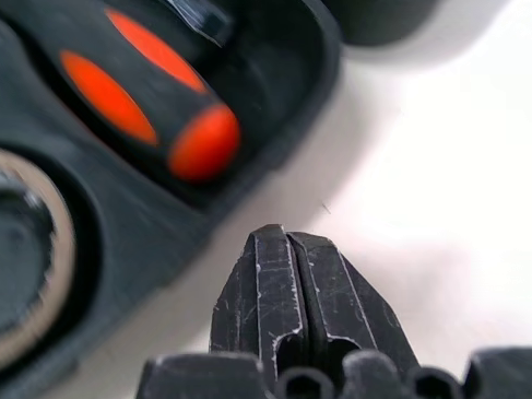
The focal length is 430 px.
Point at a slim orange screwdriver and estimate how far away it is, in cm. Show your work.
Position in the image: (126, 73)
Opposite edges: (73, 89), (138, 24)
Apparent size = sqrt((138 - 73)**2 + (89 - 24)**2) = 92 px
Actual size ~ 2.6 cm
Distance from the camera = focal length * actual size / apparent size = 430 * 2.6 / 92 = 12.2 cm
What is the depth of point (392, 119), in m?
0.152
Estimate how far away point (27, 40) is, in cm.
12.5
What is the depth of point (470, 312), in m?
0.132
